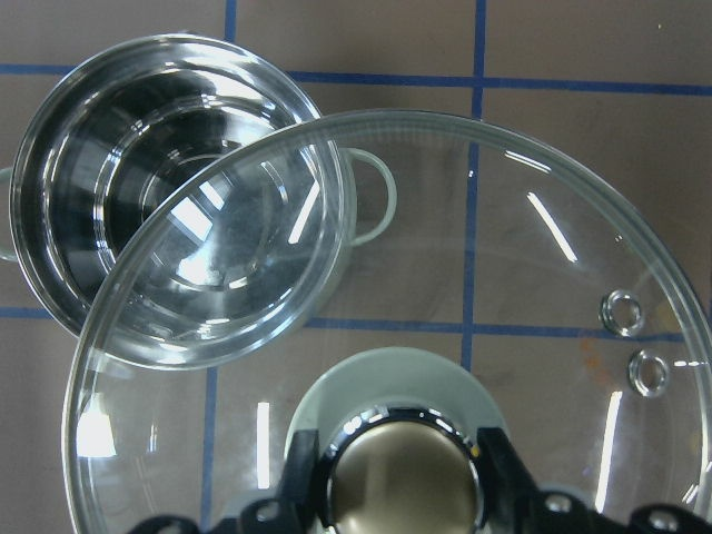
| point 68,38 depth | 493 millimeters |
| larger camera distance point 455,42 or point 344,404 | Point 455,42 |
| point 132,26 camera distance | 493 millimeters |
| point 550,376 distance from viewpoint | 461 millimeters |
| point 233,448 depth estimate | 227 millimeters |
| measured depth of point 101,270 | 404 millimeters |
| real distance point 132,26 to point 455,42 | 310 millimeters |
